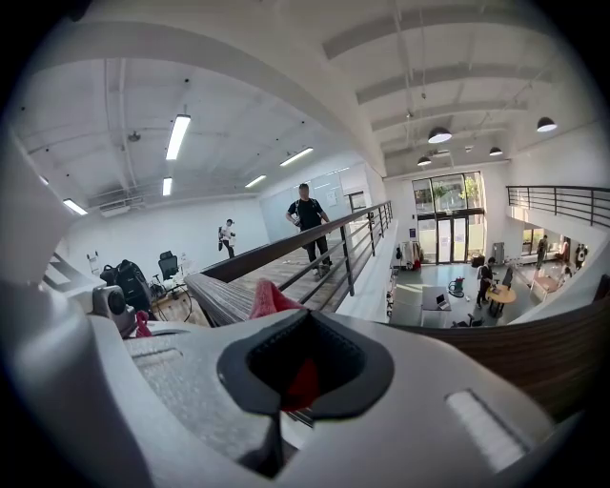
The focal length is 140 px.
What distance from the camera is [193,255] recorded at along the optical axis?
4.365m

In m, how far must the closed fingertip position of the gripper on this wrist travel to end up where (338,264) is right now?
1.194

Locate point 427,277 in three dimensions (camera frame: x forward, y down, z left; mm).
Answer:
(5056, 1651, -4997)

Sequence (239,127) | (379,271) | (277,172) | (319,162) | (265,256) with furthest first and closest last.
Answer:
1. (277,172)
2. (319,162)
3. (239,127)
4. (379,271)
5. (265,256)

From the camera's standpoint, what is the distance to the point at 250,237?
19.689ft

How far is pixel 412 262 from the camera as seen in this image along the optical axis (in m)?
5.898

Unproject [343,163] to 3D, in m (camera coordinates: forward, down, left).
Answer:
(4.212, -2.415, -1.051)

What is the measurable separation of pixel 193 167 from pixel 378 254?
5857mm

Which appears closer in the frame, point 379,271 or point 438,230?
point 379,271

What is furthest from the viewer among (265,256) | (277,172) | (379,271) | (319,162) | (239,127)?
(277,172)

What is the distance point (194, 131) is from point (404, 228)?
26.799 ft

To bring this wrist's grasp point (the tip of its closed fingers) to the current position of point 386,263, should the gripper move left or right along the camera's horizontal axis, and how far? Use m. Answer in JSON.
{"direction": "right", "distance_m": 1.223}

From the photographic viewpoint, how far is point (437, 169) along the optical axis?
4.428 metres

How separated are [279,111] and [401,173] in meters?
5.450

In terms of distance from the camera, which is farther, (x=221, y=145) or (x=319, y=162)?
(x=319, y=162)

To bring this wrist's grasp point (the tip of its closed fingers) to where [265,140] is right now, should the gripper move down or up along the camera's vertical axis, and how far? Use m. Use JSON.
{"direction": "up", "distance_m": 2.929}

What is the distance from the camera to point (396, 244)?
6398 mm

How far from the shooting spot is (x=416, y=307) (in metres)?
3.806

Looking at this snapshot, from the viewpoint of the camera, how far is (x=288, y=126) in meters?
3.210

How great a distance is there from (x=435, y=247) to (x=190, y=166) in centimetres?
1034.9

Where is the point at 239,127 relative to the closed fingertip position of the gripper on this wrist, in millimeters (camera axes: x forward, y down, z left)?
(2646, -2765, 1705)

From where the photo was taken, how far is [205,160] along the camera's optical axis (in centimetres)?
358.5

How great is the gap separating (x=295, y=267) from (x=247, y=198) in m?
4.439

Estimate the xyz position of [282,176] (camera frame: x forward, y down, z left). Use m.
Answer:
(5.313, -2.448, 1.092)

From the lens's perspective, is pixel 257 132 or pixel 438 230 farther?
pixel 438 230

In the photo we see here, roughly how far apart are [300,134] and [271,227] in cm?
376.1

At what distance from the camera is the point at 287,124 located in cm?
311.4
